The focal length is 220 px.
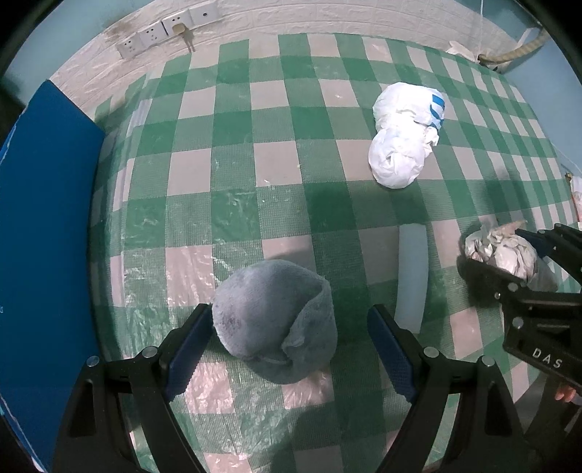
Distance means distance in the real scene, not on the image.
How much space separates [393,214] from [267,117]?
116 millimetres

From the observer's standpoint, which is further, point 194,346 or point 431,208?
point 431,208

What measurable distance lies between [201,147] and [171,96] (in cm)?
7.5

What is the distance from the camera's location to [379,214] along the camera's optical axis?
140 mm

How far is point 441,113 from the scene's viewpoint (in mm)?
110

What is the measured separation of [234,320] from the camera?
0.081m

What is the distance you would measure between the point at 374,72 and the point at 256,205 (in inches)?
7.07

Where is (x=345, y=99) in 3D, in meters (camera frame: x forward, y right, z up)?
(0.155, 0.047, 0.123)

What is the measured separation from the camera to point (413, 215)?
14.1cm

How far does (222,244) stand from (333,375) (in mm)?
103

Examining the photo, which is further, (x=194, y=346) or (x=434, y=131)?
(x=434, y=131)

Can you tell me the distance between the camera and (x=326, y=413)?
0.107 metres

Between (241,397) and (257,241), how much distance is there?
3.77 inches

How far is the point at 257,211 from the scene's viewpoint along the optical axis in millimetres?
135

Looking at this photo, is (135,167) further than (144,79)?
No

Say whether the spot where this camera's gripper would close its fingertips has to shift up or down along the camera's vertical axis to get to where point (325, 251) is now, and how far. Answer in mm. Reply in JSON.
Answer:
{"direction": "up", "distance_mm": 31}

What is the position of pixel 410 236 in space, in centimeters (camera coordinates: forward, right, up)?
(12.7, 7.6, 0.5)

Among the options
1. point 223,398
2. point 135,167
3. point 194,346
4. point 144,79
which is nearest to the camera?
point 194,346

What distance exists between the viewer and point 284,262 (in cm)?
9.0

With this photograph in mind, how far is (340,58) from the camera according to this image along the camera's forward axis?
0.157 metres

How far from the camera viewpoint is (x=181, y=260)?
0.122m

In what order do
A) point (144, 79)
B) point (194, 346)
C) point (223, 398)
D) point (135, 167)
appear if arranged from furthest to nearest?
point (144, 79)
point (135, 167)
point (223, 398)
point (194, 346)

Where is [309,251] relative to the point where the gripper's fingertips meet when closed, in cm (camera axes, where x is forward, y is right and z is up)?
(0.2, 1.2, 3.1)

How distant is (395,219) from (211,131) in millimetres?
146

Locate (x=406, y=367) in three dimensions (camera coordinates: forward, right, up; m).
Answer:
(0.064, 0.042, -0.044)

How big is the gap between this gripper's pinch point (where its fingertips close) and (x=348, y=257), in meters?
0.045

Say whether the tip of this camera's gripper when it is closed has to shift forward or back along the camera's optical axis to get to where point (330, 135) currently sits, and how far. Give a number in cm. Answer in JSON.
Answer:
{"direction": "forward", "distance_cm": 1.9}
